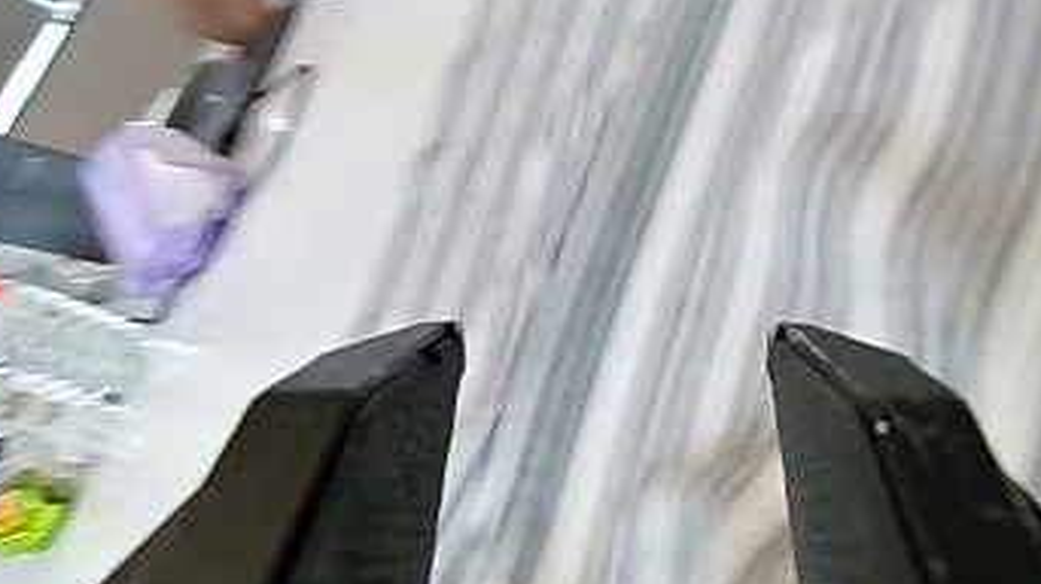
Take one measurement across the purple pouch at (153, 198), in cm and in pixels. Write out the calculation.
Real size: about 11.2 cm
Edges: (116, 265), (188, 138)
Size in pixels = sqrt((188 - 116)^2 + (265 - 138)^2) = 146 px
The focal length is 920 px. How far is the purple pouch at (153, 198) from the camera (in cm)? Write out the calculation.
Distance = focal length * real size / size in pixels = 920 * 11.2 / 146 = 70.6 cm
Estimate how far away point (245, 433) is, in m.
0.071
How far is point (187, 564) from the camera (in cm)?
6.1
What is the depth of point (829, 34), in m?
0.261
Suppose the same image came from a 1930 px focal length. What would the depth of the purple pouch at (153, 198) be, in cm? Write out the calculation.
Distance = focal length * real size / size in pixels = 1930 * 11.2 / 146 = 148.1 cm
